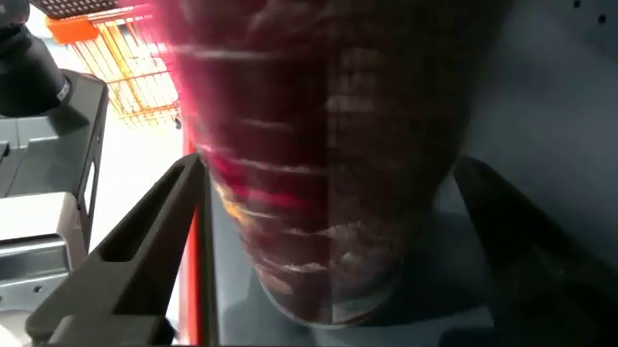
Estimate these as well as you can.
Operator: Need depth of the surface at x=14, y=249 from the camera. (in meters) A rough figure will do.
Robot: About 0.28 meters
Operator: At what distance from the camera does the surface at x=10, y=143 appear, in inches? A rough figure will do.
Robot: About 14 inches
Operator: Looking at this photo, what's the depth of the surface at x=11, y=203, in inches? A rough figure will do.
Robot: About 12 inches
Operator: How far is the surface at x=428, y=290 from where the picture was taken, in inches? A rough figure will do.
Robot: About 6 inches
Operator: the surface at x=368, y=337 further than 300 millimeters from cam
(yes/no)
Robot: No
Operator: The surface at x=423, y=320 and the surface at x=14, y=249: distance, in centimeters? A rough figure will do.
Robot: About 33 centimeters
